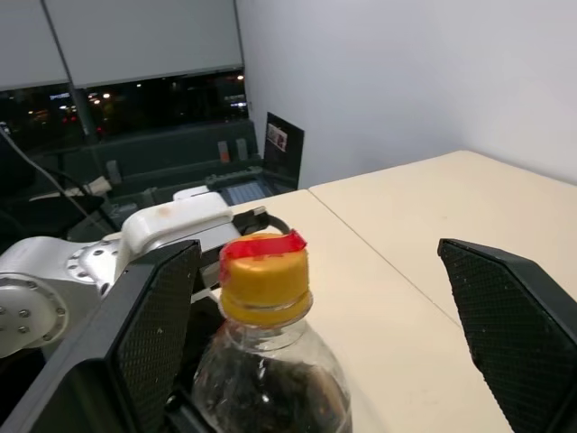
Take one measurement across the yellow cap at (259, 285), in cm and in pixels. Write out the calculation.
Actual span ≈ 2.7 cm
Opposite edges: (221, 292), (308, 278)
Span in the image = √((308 − 221)² + (292 − 278)²) = 88 px
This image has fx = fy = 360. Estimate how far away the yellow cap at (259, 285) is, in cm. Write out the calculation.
Distance = focal length × actual span / span in the image = 360 × 2.7 / 88 = 11.0 cm
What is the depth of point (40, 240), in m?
0.254
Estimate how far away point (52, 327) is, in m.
0.234
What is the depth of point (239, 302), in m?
0.109
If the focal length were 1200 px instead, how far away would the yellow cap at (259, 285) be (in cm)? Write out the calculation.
Distance = focal length × actual span / span in the image = 1200 × 2.7 / 88 = 36.8 cm
